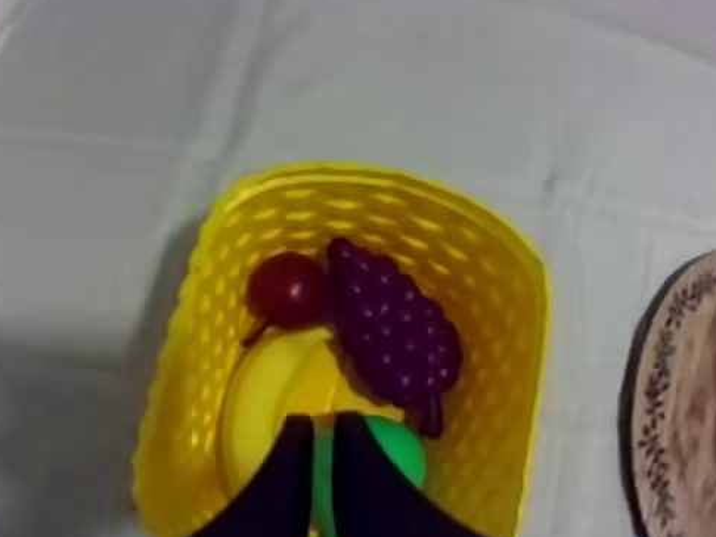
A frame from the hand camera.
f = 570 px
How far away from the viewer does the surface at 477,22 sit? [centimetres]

Approx. 53.8 centimetres.

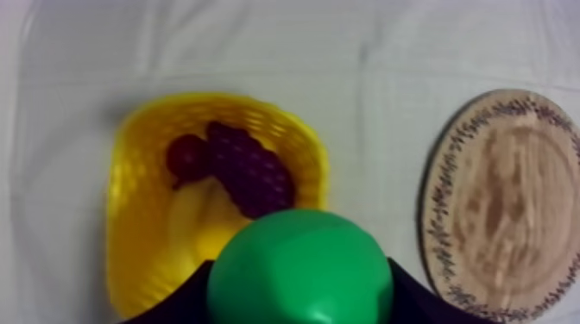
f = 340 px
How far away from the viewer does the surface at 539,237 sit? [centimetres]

Approx. 34.7 centimetres.

